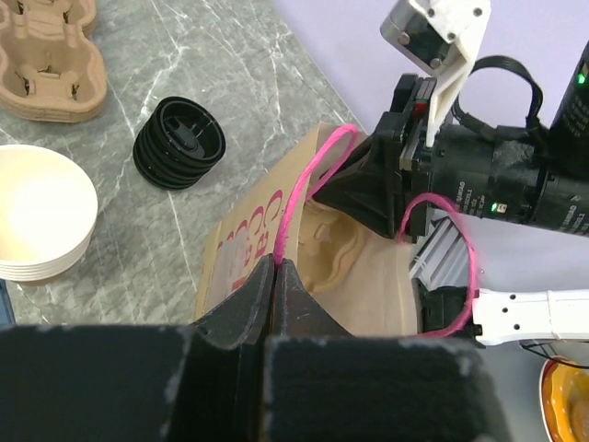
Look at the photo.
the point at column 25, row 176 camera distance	251mm
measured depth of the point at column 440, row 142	215mm
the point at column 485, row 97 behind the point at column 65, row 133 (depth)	166mm
